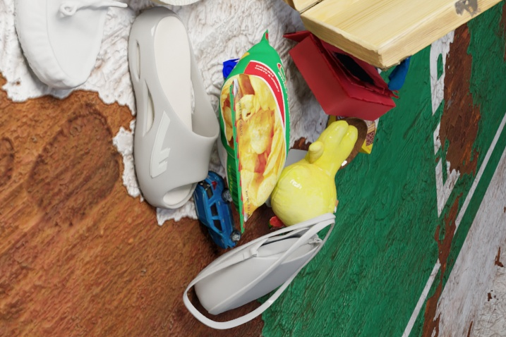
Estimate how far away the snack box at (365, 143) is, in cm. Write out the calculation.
Opposite edges: (326, 124), (376, 130)
Actual size across the view ≈ 9.9 cm
Apparent size = √((376 - 326)² + (130 - 124)²) = 50 px
Focal length ≈ 650 px
Depth = focal length · actual size / apparent size = 650 · 9.9 / 50 = 128.7 cm
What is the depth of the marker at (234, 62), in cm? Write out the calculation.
Opposite edges: (222, 69), (280, 65)
Actual size across the view ≈ 8.9 cm
Apparent size = √((280 - 222)² + (69 - 65)²) = 58 px
Depth = focal length · actual size / apparent size = 650 · 8.9 / 58 = 99.7 cm
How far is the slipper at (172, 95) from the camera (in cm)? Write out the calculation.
Opposite edges: (166, 7), (179, 207)
Actual size across the view ≈ 24.9 cm
Apparent size = √((179 - 166)² + (207 - 7)²) = 200 px
Depth = focal length · actual size / apparent size = 650 · 24.9 / 200 = 80.9 cm
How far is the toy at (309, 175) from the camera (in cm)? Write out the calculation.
Opposite edges: (331, 123), (299, 222)
Actual size across the view ≈ 16.5 cm
Apparent size = √((331 - 299)² + (222 - 123)²) = 104 px
Depth = focal length · actual size / apparent size = 650 · 16.5 / 104 = 103.1 cm
